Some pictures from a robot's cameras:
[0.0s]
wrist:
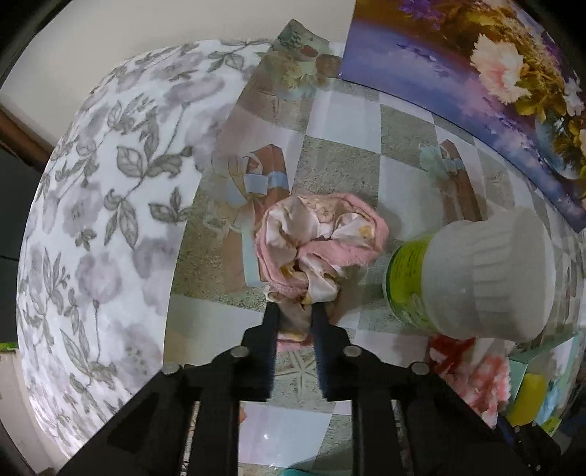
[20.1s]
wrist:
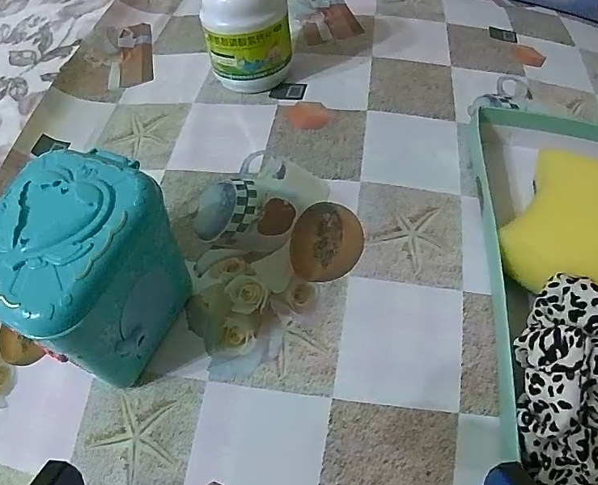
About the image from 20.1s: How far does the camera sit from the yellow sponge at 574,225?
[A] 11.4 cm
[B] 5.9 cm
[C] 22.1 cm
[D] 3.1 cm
C
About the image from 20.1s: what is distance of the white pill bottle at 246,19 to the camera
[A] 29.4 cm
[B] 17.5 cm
A
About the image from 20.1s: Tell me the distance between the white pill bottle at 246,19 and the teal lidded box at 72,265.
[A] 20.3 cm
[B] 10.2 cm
A
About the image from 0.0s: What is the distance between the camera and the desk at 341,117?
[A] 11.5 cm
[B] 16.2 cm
B
